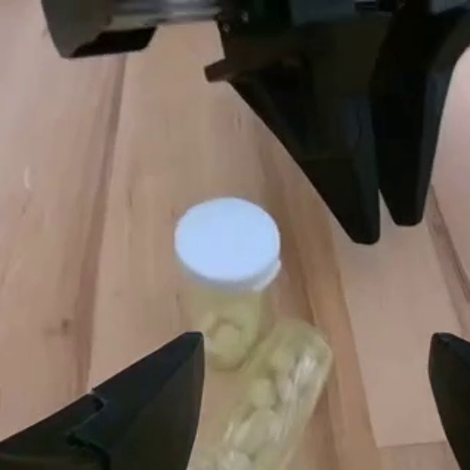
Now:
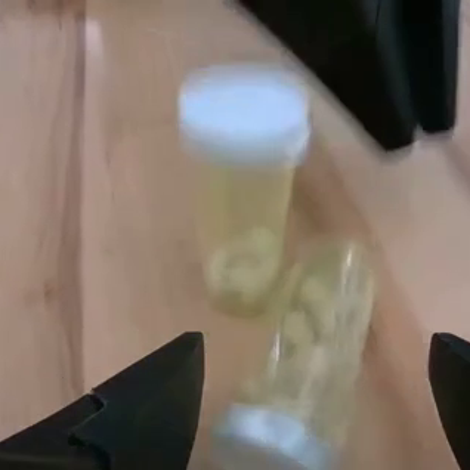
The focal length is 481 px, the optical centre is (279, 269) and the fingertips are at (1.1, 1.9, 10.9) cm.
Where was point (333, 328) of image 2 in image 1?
[290, 396]
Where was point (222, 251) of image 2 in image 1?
[211, 314]
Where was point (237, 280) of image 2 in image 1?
[220, 341]
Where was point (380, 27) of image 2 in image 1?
[359, 150]
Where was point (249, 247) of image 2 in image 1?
[233, 314]
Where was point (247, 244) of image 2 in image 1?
[232, 312]
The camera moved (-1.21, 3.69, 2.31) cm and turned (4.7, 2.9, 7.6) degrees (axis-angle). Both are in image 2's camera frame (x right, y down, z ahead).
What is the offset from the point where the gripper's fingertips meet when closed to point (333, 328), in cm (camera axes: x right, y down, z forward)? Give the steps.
Same point in image 1: (290, 396)
Lens distortion: small
With the camera's turn undone = (290, 396) rotated by (-4.7, -2.9, -7.6) degrees = (285, 438)
Disparity in y = 438 - 328 = 110 px
Pixels from centre = 438 - 269 = 169 px
Depth = (focal length · move down - pixels from centre · move ahead) / disparity = (481 · 3.69 - 169 · 2.31) / 110 = (1774.89 - 390.39) / 110 = 1384.5 / 110 = 12.6 cm
Right of the camera = (x - centre x) · depth / focal length = (333 - 279) · 12.6 / 481 = 1.4 cm
Down from the camera = (y - centre y) · depth / focal length = (328 - 269) · 12.6 / 481 = 1.5 cm
Offset = (right, down, depth) - fingertips = (1.4, 1.5, 12.6) - (1.1, 1.9, 10.9) = (0.3, -0.4, 1.7) cm
Between the fingers? no
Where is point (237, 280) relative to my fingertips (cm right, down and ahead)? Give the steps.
Same point in image 1: (220, 341)
Lens distortion: small
With the camera's turn undone = (220, 341) rotated by (-4.7, -2.9, -7.6) degrees = (207, 392)
Disparity in y = 392 - 280 = 112 px
Pixels from centre = 392 - 269 = 123 px
Depth = (focal length · move down - pixels from centre · move ahead) / disparity = (481 · 3.69 - 123 · 2.31) / 112 = (1774.89 - 284.13) / 112 = 1490.76 / 112 = 13.3 cm
Right of the camera = (x - centre x) · depth / focal length = (237 - 279) · 13.3 / 481 = -1.2 cm
Down from the camera = (y - centre y) · depth / focal length = (280 - 269) · 13.3 / 481 = 0.3 cm
Offset = (right, down, depth) - fingertips = (-1.2, 0.3, 13.3) - (1.1, 1.9, 10.9) = (-2.3, -1.6, 2.4) cm
Between the fingers? no
